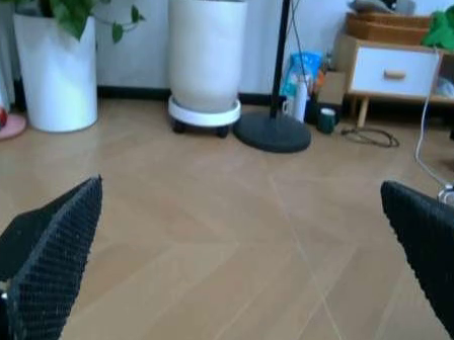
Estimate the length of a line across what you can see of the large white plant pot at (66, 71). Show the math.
Actual span ≈ 34.1 cm
Edge pixels: (22, 73), (95, 71)
Span in the image = sqrt((95 - 22)^2 + (73 - 71)^2) = 73 px
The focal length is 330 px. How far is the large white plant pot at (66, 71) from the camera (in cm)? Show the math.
Depth = focal length * actual span / span in the image = 330 * 34.1 / 73 = 154.2 cm
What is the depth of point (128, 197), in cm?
121.9
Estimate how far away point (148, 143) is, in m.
1.610
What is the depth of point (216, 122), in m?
1.633
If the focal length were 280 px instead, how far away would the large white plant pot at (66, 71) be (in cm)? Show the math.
Depth = focal length * actual span / span in the image = 280 * 34.1 / 73 = 130.8 cm
